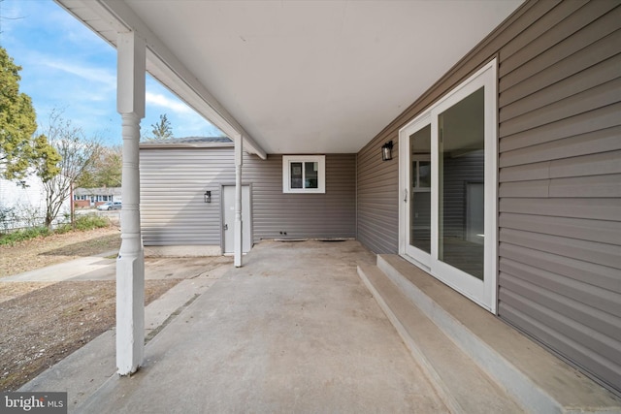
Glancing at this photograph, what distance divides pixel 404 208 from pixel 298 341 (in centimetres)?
256

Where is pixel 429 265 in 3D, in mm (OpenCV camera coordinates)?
(1446, 708, 2877)

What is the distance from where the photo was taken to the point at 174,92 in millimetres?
2732

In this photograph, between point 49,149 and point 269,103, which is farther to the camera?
point 49,149

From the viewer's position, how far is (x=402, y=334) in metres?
2.01

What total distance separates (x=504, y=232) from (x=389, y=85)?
6.52 ft

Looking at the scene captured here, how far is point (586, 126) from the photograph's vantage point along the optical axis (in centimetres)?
121

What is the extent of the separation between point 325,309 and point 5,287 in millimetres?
6062

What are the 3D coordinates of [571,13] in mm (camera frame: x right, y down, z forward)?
(1420, -1058, 1289)

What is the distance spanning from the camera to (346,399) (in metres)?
1.41

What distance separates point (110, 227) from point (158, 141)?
7949 mm

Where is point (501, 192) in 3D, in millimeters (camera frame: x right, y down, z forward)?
(1417, -108, 1758)

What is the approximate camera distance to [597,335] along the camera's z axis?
1172 mm

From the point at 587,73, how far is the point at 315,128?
3653 mm

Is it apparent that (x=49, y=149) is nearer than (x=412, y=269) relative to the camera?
No

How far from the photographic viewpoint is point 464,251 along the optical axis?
2.42m

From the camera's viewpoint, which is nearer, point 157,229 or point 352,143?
point 352,143

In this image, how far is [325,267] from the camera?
13.9ft

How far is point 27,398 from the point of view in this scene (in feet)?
5.16

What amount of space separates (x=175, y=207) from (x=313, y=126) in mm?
5141

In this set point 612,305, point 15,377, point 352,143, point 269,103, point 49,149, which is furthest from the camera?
point 49,149

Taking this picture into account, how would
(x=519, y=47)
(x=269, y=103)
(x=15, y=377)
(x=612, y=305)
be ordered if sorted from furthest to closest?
(x=269, y=103)
(x=15, y=377)
(x=519, y=47)
(x=612, y=305)

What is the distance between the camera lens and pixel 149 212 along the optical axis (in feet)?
23.1
